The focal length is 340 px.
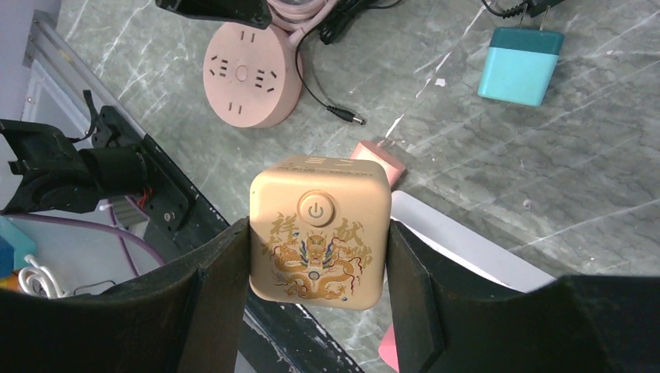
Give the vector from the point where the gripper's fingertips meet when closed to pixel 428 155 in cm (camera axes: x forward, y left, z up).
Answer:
(12.7, -8.1, 4.2)

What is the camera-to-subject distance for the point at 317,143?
322 mm

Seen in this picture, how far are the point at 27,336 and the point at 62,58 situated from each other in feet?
2.037

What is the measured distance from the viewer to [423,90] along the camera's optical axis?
0.271 m

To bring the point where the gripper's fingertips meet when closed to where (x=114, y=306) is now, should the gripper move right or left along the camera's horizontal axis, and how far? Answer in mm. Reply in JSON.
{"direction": "left", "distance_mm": 28}

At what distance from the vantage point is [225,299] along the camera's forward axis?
0.332ft

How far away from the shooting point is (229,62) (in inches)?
12.54

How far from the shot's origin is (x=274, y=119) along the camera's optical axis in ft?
1.060

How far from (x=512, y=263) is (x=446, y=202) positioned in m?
0.066

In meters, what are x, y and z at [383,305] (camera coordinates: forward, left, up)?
(0.315, -0.044, -0.113)

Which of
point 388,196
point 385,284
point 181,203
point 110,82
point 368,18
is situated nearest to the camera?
point 388,196

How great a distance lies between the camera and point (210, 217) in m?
0.401

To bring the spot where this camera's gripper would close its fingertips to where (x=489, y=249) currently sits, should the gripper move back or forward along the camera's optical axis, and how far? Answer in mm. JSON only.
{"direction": "forward", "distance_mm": 91}

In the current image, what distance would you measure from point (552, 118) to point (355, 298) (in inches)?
7.74

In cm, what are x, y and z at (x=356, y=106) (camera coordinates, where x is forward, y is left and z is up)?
(29.9, -1.8, 6.9)

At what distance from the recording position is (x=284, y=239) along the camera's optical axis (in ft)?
0.440

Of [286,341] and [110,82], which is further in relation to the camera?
[110,82]

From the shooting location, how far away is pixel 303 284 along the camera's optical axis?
5.40 inches

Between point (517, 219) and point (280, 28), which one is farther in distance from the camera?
point (280, 28)

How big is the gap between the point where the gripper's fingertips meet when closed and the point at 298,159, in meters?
0.033

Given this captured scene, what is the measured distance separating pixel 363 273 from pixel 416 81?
0.190 m

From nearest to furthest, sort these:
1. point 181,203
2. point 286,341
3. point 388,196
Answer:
point 388,196 < point 286,341 < point 181,203

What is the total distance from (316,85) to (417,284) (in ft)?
0.854

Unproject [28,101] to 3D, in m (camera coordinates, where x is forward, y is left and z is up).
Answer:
(0.556, 0.512, 0.139)

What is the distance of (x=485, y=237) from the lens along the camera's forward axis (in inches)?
10.46

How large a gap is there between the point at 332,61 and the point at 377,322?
24.6cm
